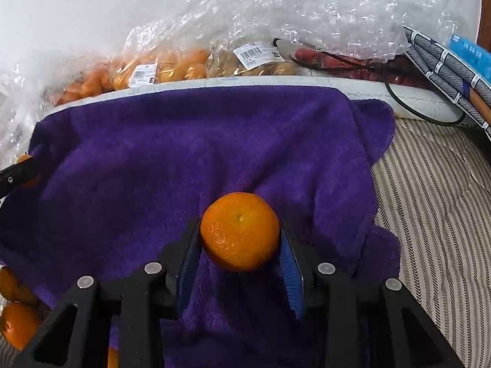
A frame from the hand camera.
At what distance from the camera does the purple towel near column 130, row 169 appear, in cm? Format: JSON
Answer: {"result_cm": 19.2}
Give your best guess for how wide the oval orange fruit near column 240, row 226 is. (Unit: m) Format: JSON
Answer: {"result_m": 0.037}
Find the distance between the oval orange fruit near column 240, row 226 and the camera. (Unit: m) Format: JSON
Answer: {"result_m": 0.104}
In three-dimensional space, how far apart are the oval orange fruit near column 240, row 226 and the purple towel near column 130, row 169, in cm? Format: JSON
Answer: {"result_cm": 13.5}
